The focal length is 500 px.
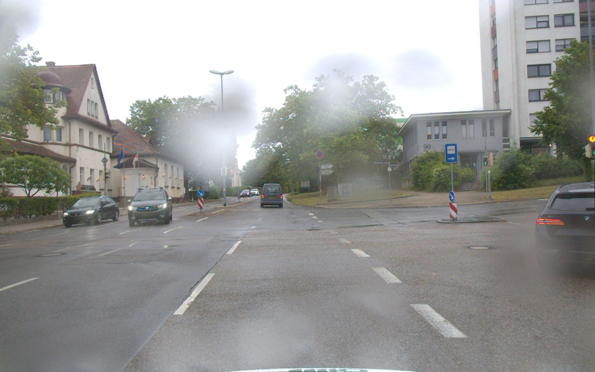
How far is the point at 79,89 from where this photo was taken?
4894cm

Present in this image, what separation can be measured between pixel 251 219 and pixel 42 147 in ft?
90.1

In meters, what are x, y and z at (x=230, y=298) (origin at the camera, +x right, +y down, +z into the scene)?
(-1.06, 1.61, 7.36)

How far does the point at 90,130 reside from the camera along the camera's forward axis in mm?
49093

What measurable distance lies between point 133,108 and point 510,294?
69.7m

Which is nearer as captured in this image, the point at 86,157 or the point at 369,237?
the point at 369,237

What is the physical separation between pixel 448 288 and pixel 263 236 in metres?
9.77

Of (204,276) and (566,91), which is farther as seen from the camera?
(566,91)

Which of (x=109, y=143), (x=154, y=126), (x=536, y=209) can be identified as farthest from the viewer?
(x=154, y=126)

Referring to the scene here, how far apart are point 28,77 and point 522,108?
50104 mm

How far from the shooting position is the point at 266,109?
204 feet

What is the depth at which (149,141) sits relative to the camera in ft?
201

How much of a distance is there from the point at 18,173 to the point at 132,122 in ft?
125

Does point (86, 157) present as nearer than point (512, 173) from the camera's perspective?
No

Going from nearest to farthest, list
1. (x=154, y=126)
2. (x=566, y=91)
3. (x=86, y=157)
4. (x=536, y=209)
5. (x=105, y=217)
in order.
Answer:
(x=536, y=209), (x=105, y=217), (x=566, y=91), (x=86, y=157), (x=154, y=126)

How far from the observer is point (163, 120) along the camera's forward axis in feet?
219

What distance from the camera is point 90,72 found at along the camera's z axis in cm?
5054

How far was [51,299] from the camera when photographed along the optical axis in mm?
7380

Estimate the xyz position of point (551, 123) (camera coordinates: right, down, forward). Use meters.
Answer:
(18.94, -4.30, 38.04)

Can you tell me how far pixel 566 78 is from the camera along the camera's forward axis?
126ft

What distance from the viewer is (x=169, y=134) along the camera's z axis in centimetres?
6800

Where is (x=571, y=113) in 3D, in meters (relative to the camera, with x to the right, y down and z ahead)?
(20.11, -4.96, 37.44)

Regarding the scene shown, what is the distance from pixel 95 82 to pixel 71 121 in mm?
7472
